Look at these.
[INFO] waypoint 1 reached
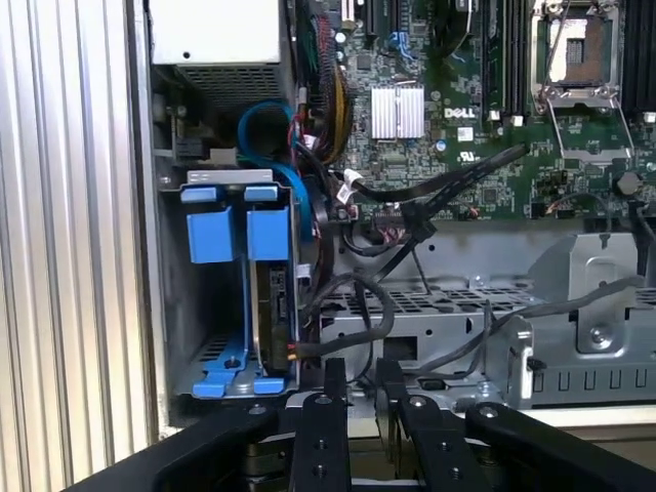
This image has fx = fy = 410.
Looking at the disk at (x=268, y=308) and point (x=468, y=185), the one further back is point (x=468, y=185).
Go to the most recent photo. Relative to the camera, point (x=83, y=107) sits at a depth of 0.351 m.
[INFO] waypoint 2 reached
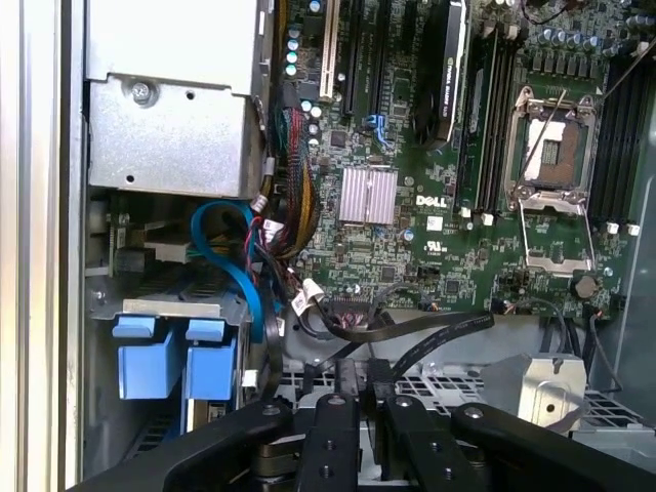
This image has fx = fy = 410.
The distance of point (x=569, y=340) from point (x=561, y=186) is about 0.144 m.
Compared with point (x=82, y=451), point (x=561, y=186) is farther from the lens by 0.160 m.
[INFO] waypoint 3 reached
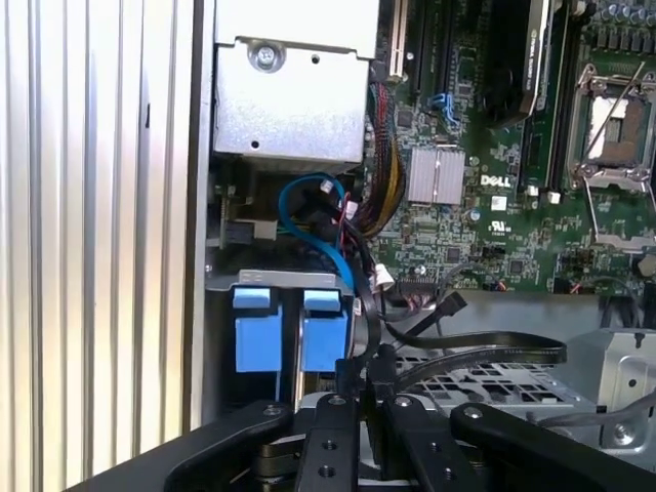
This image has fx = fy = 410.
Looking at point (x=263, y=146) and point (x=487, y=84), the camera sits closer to point (x=263, y=146).
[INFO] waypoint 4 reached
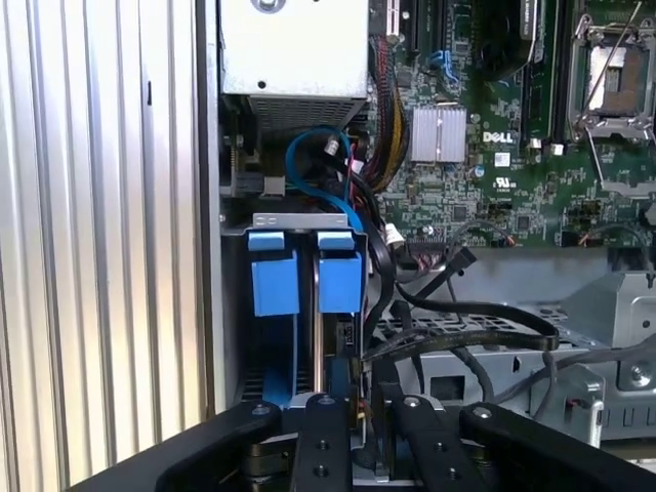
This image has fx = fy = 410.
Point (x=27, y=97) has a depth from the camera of 0.305 m.
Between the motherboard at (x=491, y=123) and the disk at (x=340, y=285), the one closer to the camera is the disk.
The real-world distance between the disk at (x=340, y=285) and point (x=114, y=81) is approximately 0.256 m.
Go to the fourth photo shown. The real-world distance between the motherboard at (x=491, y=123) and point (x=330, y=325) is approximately 0.234 m.
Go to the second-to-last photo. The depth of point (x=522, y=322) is 0.367 m.
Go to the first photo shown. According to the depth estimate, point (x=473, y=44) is 0.336 m from the camera.
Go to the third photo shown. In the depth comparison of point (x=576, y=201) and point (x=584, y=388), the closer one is point (x=584, y=388).
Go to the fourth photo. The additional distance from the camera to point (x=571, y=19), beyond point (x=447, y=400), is 0.050 m.
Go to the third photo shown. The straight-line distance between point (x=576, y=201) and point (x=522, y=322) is 0.116 m.
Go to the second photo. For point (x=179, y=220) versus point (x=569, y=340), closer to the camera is point (x=179, y=220).
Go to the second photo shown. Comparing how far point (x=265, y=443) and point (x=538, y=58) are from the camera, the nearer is point (x=265, y=443).
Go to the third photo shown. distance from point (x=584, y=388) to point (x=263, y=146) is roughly 0.282 m
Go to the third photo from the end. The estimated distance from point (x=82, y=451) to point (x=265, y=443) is 0.129 m.
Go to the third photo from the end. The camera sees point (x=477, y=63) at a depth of 0.309 m.
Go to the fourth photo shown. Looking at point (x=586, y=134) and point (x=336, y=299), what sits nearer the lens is point (x=336, y=299).
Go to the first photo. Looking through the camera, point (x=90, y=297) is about 0.365 m away.
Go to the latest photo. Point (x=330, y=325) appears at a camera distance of 0.201 m.
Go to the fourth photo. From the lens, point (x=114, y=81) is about 0.312 m away.
